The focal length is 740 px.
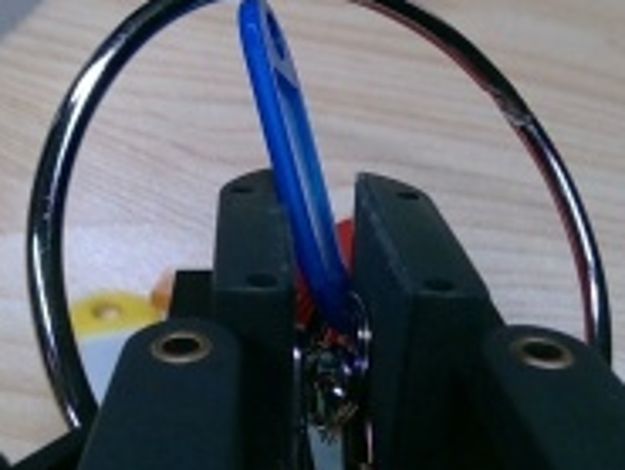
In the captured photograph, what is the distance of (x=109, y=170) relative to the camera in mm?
177

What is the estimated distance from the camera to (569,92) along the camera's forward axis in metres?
0.199

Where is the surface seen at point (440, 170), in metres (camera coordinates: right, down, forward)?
(0.031, -0.016, 0.183)

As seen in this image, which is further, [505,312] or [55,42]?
[55,42]

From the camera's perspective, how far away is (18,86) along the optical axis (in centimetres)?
18.9

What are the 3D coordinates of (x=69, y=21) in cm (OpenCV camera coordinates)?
(-6.9, -6.0, 20.1)

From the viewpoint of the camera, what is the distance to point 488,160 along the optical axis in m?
0.186

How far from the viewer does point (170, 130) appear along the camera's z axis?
0.605ft

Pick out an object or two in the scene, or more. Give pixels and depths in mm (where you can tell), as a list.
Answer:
- large metal key ring (103, 123)
- blue plastic tag (282, 123)
- yellow tag (109, 309): 159 mm

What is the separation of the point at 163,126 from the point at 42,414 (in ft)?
0.251

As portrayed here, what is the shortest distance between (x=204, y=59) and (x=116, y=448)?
15.3 centimetres

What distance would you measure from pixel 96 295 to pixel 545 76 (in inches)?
5.13

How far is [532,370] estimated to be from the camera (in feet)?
0.241

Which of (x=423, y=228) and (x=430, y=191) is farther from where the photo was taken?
(x=430, y=191)

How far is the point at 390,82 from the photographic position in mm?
196

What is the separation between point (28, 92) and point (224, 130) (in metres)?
0.054

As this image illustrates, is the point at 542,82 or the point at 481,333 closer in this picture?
the point at 481,333

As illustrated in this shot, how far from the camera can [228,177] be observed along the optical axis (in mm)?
179
